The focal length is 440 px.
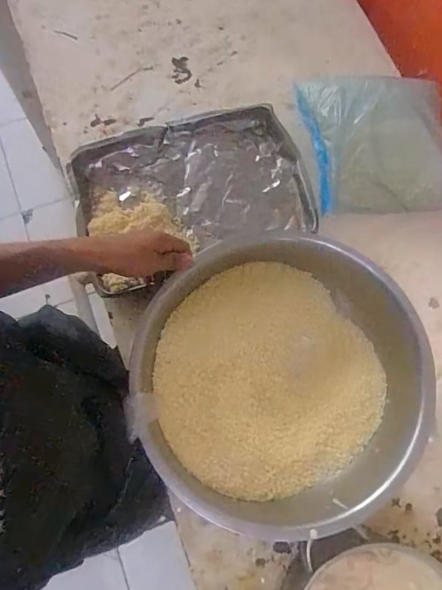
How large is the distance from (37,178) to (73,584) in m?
1.501

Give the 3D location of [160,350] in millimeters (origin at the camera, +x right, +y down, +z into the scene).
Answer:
(-85, 79, 622)

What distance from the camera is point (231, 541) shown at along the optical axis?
63.9 centimetres

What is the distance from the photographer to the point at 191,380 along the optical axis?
0.629 m

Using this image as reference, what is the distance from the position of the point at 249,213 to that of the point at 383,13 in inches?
27.30

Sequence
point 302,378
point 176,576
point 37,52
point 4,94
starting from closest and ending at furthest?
point 302,378 < point 37,52 < point 176,576 < point 4,94

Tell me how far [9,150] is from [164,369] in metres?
1.636

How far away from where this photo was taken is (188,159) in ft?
2.598

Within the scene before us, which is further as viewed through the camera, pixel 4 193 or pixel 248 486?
pixel 4 193

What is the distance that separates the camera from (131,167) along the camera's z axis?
0.788 meters

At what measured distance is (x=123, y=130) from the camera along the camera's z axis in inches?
32.06

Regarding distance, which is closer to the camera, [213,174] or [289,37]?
[213,174]

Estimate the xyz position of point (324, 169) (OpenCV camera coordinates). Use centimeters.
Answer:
(17.9, -21.8, 76.1)

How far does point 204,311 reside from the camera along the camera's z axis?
25.67 inches

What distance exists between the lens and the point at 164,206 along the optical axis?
0.753m

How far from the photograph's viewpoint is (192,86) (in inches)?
33.19

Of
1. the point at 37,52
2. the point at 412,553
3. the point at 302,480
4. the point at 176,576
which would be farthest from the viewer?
the point at 176,576

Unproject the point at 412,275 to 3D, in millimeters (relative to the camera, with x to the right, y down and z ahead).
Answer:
(329, -34, 754)

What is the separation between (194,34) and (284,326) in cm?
63.2

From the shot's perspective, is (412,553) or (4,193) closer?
(412,553)

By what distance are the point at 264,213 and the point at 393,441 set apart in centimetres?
41.3

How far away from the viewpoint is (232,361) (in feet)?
2.164

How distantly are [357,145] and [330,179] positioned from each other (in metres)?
0.069
